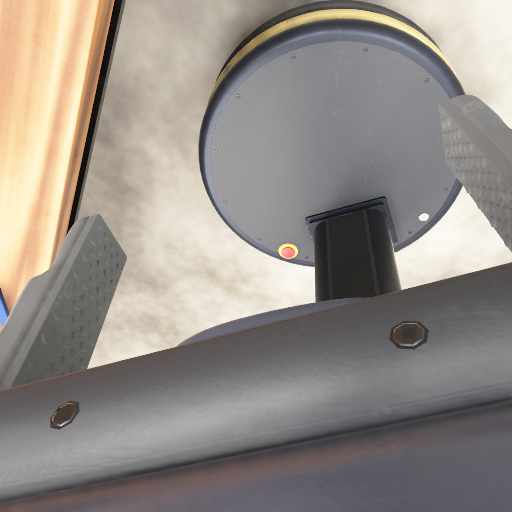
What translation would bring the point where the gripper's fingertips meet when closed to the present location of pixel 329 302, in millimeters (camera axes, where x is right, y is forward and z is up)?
(72, 337, -70)

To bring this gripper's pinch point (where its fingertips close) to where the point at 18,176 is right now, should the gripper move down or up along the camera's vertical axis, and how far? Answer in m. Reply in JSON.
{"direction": "up", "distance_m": 0.062}

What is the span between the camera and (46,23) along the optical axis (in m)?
0.403

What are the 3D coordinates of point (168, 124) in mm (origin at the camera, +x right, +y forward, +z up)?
(-232, 1267, 349)

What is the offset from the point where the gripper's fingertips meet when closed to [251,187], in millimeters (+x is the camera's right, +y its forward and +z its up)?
(-13, 917, 132)

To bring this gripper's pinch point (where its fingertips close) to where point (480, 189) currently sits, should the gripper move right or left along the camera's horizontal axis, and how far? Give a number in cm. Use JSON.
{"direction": "right", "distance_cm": 5.3}

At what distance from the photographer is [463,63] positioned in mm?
1107

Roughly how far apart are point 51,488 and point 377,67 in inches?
36.87

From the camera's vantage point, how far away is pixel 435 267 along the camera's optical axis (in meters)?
1.508

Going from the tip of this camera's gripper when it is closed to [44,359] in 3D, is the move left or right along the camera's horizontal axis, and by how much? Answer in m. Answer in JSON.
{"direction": "left", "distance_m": 0.054}

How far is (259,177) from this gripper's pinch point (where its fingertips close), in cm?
91.2

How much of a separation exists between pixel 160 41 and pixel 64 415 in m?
1.203

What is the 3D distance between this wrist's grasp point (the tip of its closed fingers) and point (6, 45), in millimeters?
380

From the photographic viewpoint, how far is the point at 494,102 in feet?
3.803

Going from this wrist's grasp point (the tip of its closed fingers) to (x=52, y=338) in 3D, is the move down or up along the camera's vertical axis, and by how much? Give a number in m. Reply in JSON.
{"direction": "down", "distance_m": 0.043}

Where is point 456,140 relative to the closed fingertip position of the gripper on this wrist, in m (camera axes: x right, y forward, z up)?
(0.051, -0.025, 0.009)

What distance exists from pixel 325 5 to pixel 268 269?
0.826 metres

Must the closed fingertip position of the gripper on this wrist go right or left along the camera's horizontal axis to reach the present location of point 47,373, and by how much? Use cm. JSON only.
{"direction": "left", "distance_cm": 5.3}

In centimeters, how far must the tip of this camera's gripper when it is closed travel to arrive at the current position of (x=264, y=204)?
94.9

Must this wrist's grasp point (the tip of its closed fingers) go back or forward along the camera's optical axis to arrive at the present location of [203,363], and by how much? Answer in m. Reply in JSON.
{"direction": "back", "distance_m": 0.085}
